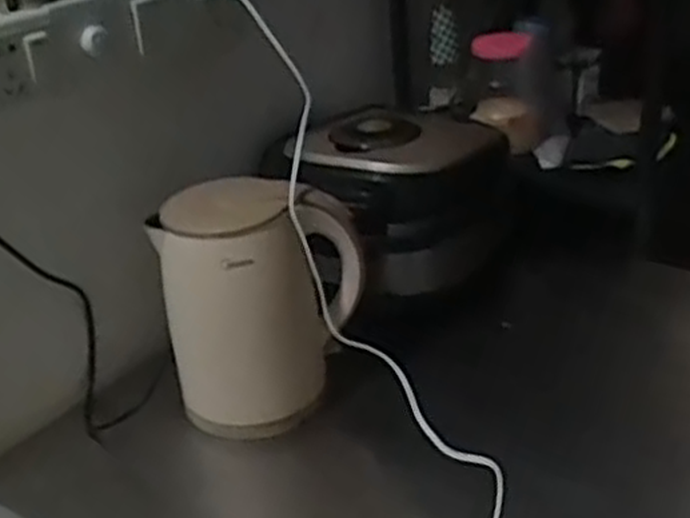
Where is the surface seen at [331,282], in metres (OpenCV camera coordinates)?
(-0.015, 0.027, 1.008)

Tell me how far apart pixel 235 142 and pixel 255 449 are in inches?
13.14

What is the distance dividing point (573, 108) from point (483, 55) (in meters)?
0.210

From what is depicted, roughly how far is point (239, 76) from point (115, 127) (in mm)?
141

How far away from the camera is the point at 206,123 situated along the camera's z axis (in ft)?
3.141

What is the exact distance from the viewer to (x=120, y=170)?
0.941 m

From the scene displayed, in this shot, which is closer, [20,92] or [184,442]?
[20,92]

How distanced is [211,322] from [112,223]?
191 mm

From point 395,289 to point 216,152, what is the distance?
25.8 cm

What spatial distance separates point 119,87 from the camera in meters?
0.893

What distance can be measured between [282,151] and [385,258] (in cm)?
16.5

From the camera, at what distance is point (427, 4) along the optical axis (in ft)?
4.059

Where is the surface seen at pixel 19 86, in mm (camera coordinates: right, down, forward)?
(-293, -155, 787)

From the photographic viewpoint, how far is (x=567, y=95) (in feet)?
4.448

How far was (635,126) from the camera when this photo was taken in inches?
52.25

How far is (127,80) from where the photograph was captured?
0.894 metres

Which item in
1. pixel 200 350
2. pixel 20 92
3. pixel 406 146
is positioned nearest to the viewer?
pixel 20 92

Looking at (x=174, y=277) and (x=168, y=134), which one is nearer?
(x=174, y=277)

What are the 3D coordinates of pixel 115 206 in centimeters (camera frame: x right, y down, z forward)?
(-25.1, -5.7, 95.3)

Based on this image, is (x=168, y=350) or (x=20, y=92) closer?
(x=20, y=92)

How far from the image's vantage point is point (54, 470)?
88.5 cm

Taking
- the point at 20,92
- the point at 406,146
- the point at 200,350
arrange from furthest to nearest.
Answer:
1. the point at 406,146
2. the point at 200,350
3. the point at 20,92

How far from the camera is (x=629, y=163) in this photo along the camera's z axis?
124.5 cm
